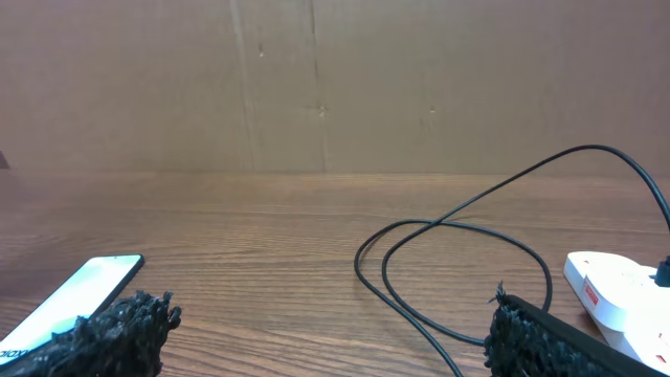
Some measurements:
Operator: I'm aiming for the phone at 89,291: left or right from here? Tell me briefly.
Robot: I'm going with left.
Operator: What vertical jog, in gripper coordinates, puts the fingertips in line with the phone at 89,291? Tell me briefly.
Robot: Shift 7.8 in down.
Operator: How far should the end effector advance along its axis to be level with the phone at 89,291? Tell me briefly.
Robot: 8.9 in more.
